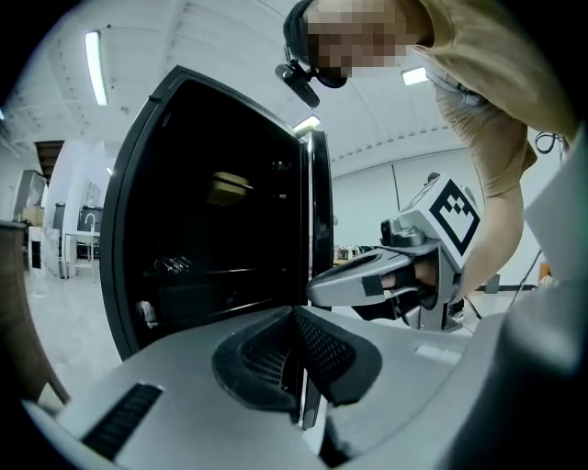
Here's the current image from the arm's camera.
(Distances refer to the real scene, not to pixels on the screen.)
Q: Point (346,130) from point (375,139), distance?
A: The distance is about 2.3 ft.
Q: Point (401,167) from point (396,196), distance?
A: The distance is about 2.2 ft.
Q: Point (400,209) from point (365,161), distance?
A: The distance is about 4.5 ft.
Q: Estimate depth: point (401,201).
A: Approximately 8.0 ft.
